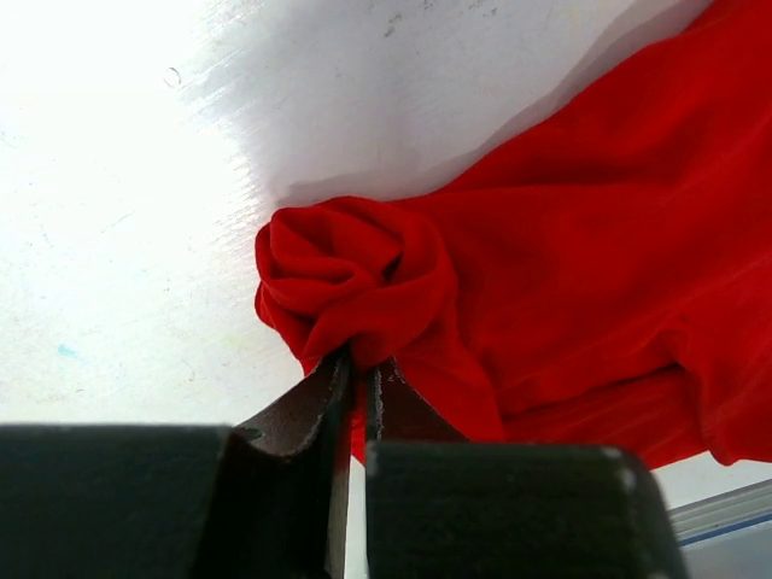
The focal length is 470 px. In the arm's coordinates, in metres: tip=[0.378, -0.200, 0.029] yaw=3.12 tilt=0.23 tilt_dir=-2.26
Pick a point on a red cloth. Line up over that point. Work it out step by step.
Red cloth: at (574, 294)
Where the gripper would land: (360, 310)
Gap right in the picture: about 0.069 m
Gap up in the picture: about 0.010 m
Picture right, in the arm's axes = (cos(yaw), sin(yaw)) = (cos(3.12), sin(3.12)) = (-1.000, 0.022)
Picture up, in the arm's axes = (-sin(yaw), cos(yaw)) = (-0.022, -1.000)
Move = gap right * picture right + gap up * picture up = 0.069 * (-1.000, 0.022) + 0.010 * (-0.022, -1.000) = (-0.069, -0.008) m
Target = tip + move = (0.378, -0.200) + (-0.069, -0.008) = (0.309, -0.208) m
Length of the move = sqrt((-0.069)^2 + (-0.008)^2) = 0.069 m
Lined up to begin with (within 0.02 m)? 0.069 >= 0.02, so no
